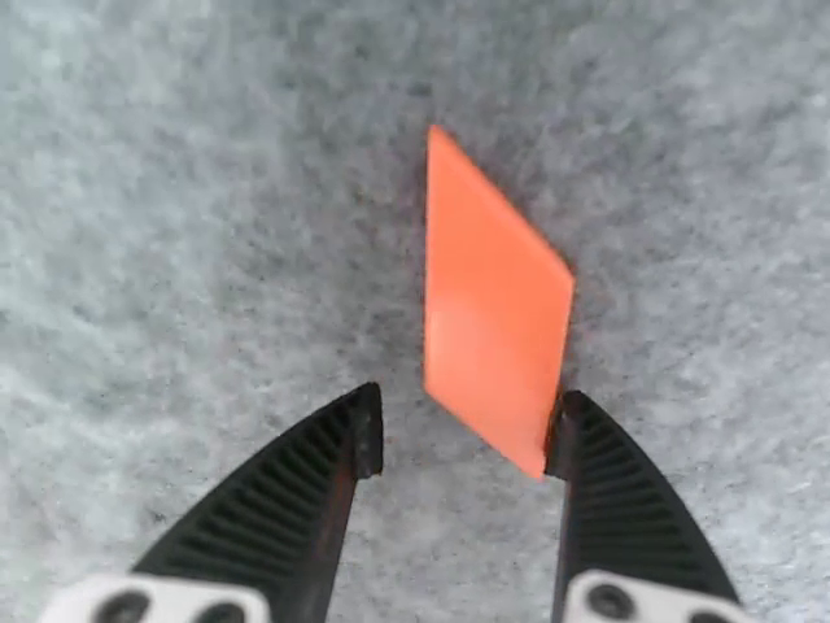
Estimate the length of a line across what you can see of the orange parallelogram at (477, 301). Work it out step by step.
Real size ≈ 2.7 cm
Edges: (425, 300), (570, 303)
Apparent size = √((570 - 425)² + (303 - 300)²) = 145 px
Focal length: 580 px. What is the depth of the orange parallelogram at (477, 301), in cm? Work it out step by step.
Depth = focal length × real size / apparent size = 580 × 2.7 / 145 = 10.8 cm
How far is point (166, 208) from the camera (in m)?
0.108
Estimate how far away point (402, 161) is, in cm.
10.1
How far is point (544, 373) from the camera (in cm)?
11.6
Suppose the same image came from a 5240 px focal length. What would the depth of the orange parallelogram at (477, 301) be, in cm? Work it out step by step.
Depth = focal length × real size / apparent size = 5240 × 2.7 / 145 = 97.6 cm
